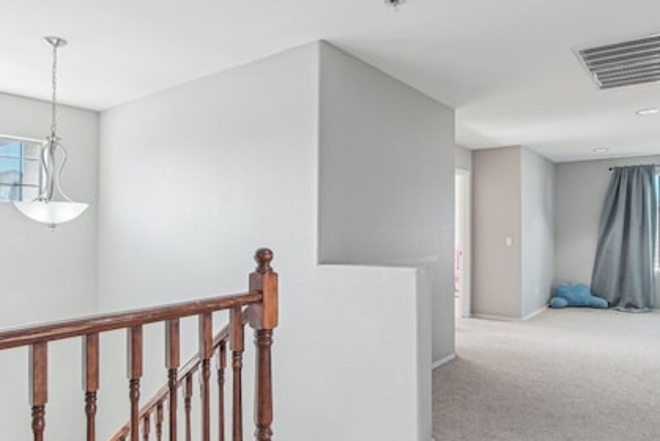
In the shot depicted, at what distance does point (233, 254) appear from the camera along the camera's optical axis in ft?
12.4

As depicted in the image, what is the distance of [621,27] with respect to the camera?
2.96 meters

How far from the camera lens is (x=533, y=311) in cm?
718

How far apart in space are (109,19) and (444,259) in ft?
10.7

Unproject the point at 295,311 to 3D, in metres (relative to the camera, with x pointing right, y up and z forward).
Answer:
(-0.22, -0.58, 3.28)

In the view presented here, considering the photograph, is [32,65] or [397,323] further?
[32,65]

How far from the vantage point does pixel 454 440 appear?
114 inches

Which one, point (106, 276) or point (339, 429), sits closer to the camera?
point (339, 429)

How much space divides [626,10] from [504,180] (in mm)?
4299

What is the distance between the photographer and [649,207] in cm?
753

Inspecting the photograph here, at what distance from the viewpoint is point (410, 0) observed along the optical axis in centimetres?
269

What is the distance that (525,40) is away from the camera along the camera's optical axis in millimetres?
3169

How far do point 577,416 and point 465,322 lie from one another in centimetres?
346

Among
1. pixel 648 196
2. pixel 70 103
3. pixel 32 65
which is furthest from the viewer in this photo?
pixel 648 196

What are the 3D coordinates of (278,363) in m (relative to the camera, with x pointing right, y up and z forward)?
(-0.34, -0.93, 3.37)

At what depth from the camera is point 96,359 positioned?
141 centimetres

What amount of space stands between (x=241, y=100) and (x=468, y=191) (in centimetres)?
430

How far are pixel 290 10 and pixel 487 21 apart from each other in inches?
43.4

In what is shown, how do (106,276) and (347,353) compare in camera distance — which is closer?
(347,353)

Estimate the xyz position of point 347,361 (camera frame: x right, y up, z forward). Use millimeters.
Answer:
(103, -827, 3016)

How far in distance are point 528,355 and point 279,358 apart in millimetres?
2680

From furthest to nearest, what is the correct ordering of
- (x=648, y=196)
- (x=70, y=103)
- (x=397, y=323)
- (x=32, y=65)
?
(x=648, y=196) > (x=70, y=103) > (x=32, y=65) > (x=397, y=323)

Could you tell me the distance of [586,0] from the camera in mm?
2637
